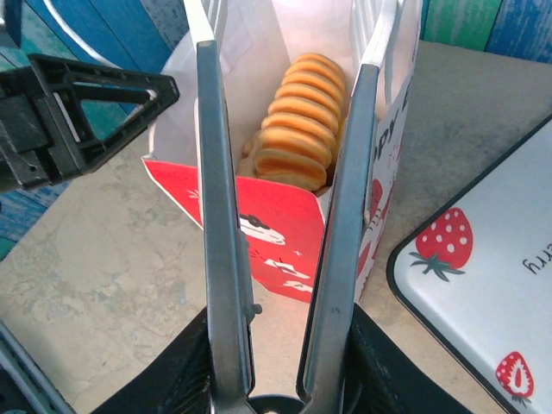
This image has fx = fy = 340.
* **the spot at pixel 1,301 depth:** 0.517 m
* **the spot at pixel 28,267 depth:** 0.533 m
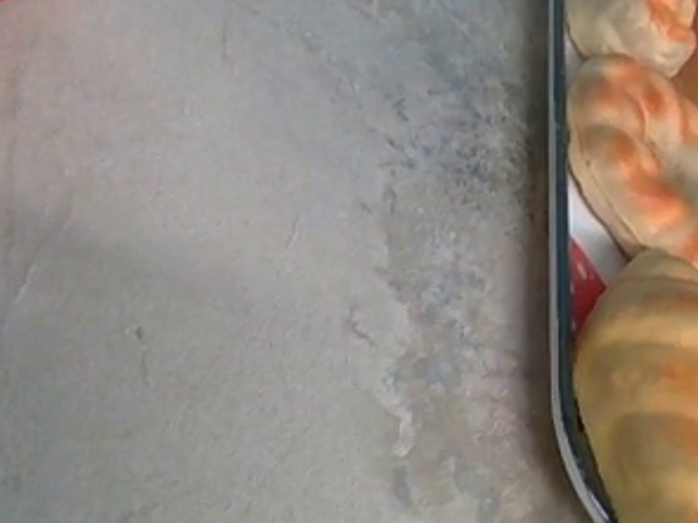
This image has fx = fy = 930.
* **the spot at pixel 552,240 depth:** 0.332 m
* **the spot at pixel 666,145 depth:** 0.416 m
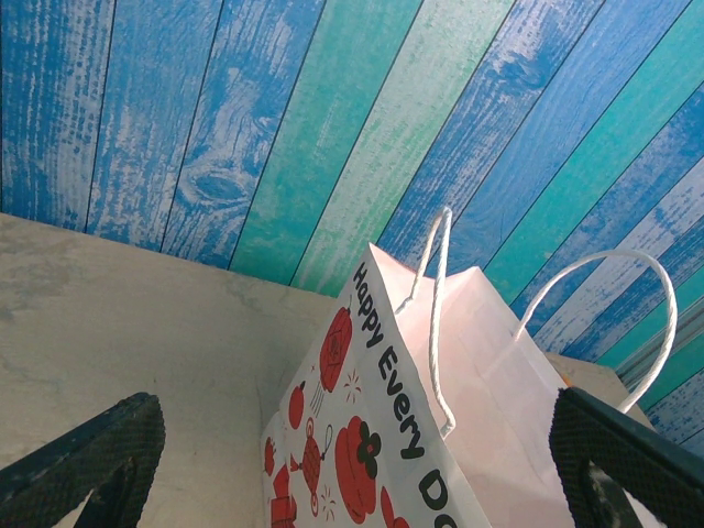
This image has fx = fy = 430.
* **the spot at pixel 586,355 depth:** 0.871 m
* **the spot at pixel 162,212 depth:** 0.564 m
